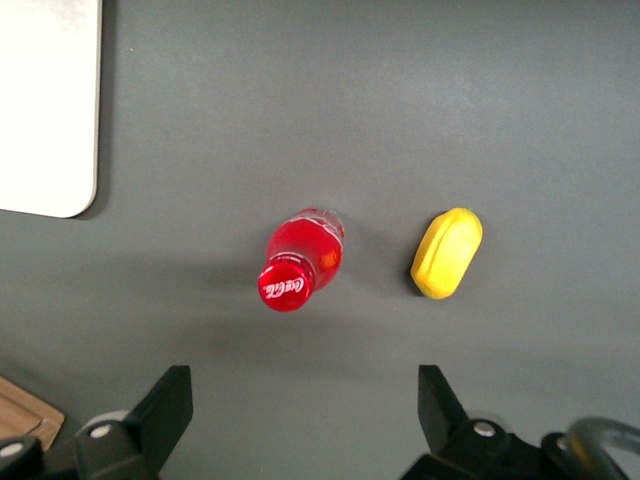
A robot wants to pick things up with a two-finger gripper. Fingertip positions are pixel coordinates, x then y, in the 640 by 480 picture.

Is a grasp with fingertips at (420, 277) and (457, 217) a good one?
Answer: No

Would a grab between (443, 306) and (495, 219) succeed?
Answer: No

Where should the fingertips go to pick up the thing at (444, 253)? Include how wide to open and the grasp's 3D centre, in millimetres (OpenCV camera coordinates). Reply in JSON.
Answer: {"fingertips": [[418, 293], [470, 206]], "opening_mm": 90, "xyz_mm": [106, 9, 344]}

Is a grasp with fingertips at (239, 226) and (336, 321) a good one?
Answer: Yes

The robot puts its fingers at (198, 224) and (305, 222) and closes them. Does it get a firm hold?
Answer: No

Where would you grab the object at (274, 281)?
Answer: [[259, 239], [336, 283]]

